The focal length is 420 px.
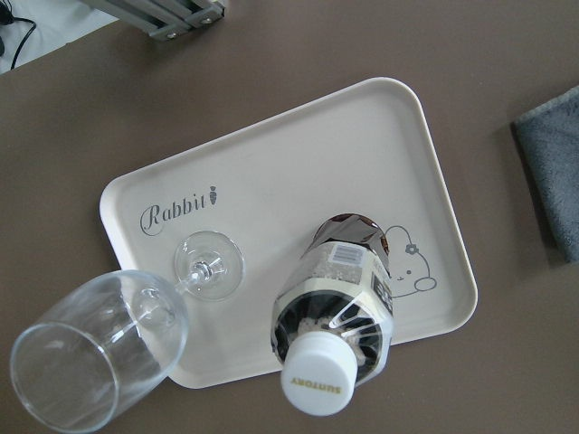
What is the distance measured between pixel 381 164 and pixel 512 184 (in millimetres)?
105

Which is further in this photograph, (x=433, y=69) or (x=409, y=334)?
(x=409, y=334)

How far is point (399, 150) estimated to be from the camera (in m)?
0.346

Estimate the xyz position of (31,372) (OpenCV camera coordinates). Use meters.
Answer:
(-0.132, 0.080, 0.212)

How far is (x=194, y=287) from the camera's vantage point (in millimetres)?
404

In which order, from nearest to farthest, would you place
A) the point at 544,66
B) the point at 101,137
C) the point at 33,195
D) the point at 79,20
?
the point at 544,66 → the point at 101,137 → the point at 33,195 → the point at 79,20

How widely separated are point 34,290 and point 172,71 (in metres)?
0.278

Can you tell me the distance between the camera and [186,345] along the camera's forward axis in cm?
42.0

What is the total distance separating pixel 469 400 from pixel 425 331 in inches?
3.07

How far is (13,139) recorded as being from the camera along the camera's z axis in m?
0.416

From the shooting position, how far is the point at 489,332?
0.360 metres

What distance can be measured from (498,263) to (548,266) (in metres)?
0.038

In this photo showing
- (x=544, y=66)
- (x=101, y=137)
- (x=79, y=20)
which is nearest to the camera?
(x=544, y=66)

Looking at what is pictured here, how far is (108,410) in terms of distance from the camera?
0.688ft

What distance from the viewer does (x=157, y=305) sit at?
0.812 feet

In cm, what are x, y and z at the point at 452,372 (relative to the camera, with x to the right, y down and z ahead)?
(14.5, 14.1, 37.3)

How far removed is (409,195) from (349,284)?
17.4 cm

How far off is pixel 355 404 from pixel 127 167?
31.3 cm

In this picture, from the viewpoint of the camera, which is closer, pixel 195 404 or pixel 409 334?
pixel 409 334

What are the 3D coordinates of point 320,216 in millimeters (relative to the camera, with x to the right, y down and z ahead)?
(27, 1, 369)

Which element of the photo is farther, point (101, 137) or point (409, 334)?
point (101, 137)

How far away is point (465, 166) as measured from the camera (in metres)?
0.339

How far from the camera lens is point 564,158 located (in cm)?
31.6
